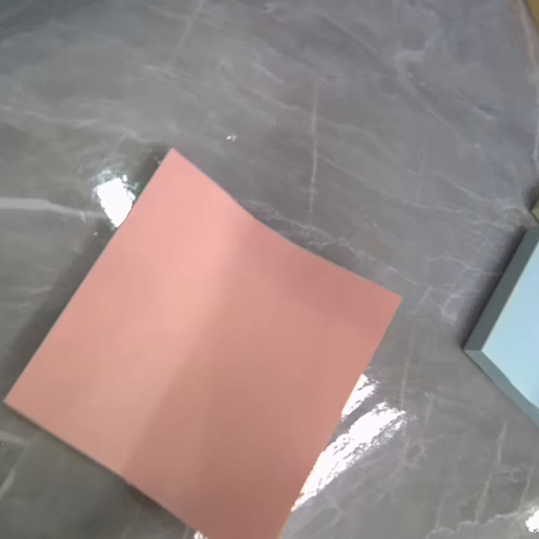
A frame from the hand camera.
**Width across the pink page at pixel x=201, y=359, please.**
75 mm

